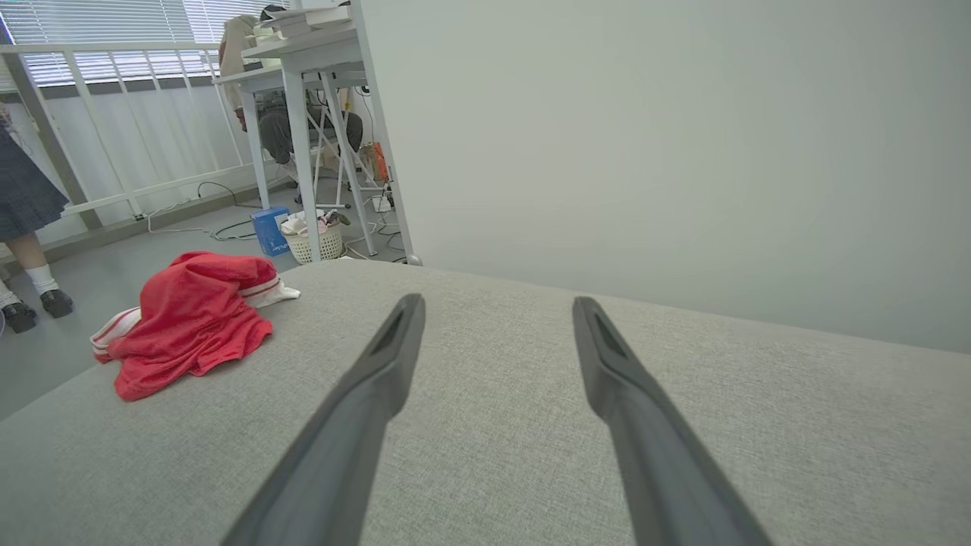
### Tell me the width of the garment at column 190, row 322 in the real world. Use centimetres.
10.8 cm

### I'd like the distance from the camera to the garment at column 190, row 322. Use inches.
14.4 in

